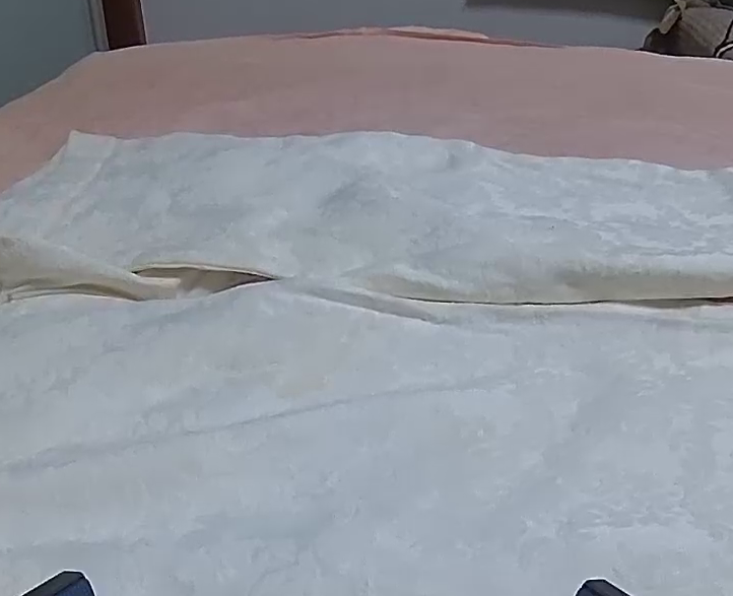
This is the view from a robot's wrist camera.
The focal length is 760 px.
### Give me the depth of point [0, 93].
about 1.218 m

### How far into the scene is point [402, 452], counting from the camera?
about 0.241 m

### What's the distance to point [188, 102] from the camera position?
about 0.565 m

